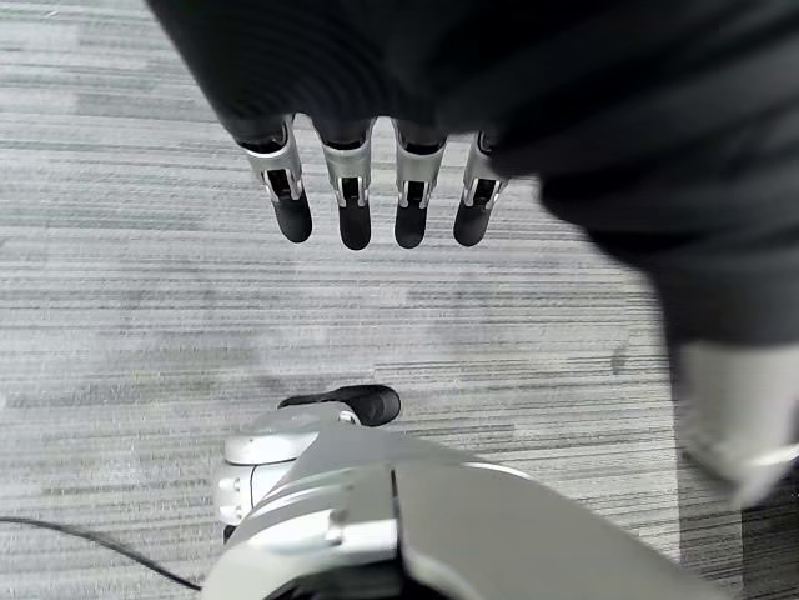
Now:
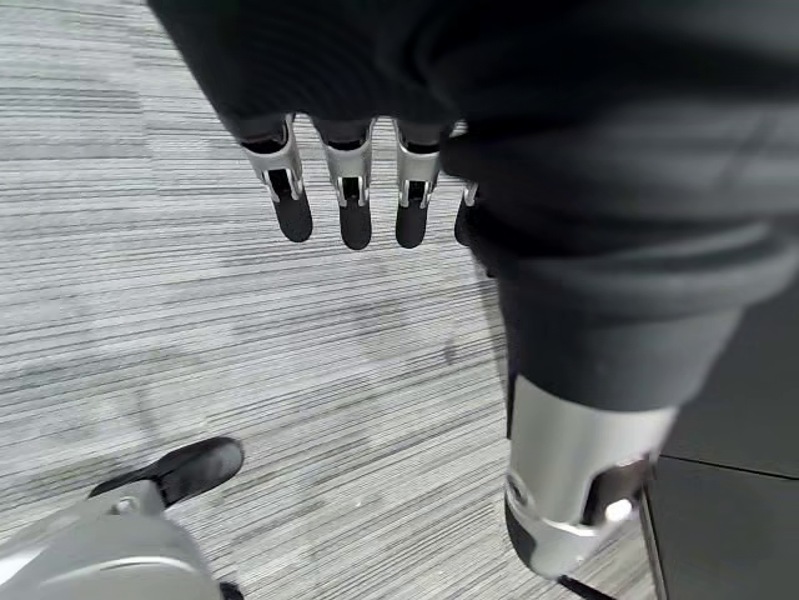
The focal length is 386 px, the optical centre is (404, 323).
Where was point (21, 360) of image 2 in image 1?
[257, 289]
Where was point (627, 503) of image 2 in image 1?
moved
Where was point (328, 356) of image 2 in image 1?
[488, 337]
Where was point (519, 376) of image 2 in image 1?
on the gripper
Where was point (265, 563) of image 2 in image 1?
hidden
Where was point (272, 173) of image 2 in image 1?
on the gripper
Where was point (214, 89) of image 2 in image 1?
on the gripper
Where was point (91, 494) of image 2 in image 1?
[286, 406]
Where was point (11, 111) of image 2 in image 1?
hidden
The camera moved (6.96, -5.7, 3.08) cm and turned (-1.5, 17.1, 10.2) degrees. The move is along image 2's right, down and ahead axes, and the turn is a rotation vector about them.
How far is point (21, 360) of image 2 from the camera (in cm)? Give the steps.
In image 1: (257, 289)
Lens distortion: small
Corrected for the turn = (257, 289) rotated by (1.5, -17.1, -10.2) degrees = (97, 315)
Disparity in x = 97 − 21 = 76 px
Pixels from centre = 97 − 404 = -307 px
Depth = (focal length × move right − pixels from centre × move ahead) ÷ disparity = (386 × 6.96 − (-307) × 3.08) ÷ 76 = (2686.56 − (-945.56)) ÷ 76 = 3632.12 ÷ 76 = 47.8 cm
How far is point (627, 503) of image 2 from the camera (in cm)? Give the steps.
In image 1: it moved, so can't triangulate
Depth by eye ≈ 9.0 cm
